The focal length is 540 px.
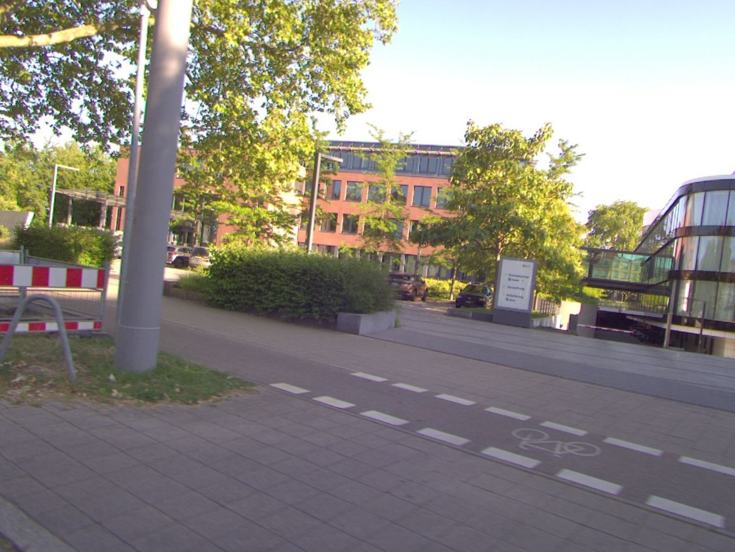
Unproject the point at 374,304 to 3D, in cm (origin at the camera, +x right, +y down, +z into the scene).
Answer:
(19, 66, 1294)

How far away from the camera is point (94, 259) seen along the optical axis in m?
22.3

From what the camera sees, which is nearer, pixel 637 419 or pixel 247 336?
pixel 637 419

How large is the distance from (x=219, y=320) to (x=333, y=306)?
2.54 m

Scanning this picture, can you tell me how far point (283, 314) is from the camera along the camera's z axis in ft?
44.3

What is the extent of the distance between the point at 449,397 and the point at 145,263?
12.8ft

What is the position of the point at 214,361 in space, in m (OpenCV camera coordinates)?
(-2.10, 1.15, 7.74)

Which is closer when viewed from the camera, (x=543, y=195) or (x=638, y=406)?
(x=638, y=406)

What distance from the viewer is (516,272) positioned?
2001cm

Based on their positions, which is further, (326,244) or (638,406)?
(326,244)

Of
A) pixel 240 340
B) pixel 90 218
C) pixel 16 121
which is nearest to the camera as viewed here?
pixel 240 340

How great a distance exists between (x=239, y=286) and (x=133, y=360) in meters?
8.03

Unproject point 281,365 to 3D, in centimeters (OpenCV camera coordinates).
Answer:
(-122, 124, 794)

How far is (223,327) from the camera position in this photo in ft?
37.4

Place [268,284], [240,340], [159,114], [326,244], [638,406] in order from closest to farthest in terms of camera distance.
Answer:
[159,114] < [638,406] < [240,340] < [268,284] < [326,244]

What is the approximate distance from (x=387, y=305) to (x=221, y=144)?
23.9ft

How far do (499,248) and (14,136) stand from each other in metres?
17.0

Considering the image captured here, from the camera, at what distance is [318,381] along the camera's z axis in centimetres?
714

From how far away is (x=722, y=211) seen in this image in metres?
44.1

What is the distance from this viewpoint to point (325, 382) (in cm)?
713

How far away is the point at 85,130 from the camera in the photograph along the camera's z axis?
17.4 m

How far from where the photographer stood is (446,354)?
10636 millimetres

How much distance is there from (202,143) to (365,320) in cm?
828
